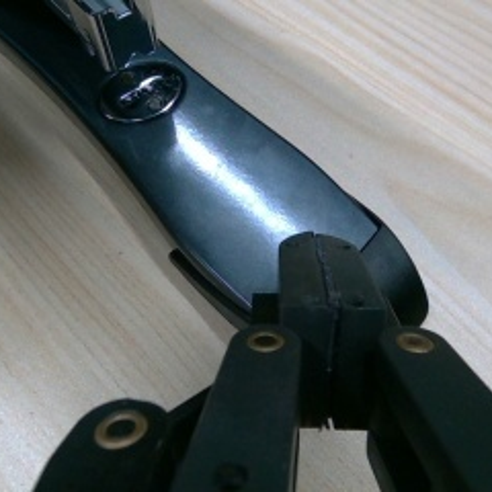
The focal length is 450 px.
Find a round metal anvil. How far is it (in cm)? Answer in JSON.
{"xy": [142, 93], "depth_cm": 13.7}
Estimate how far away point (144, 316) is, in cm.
12.4
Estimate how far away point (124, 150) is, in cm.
13.1
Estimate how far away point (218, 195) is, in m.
0.12
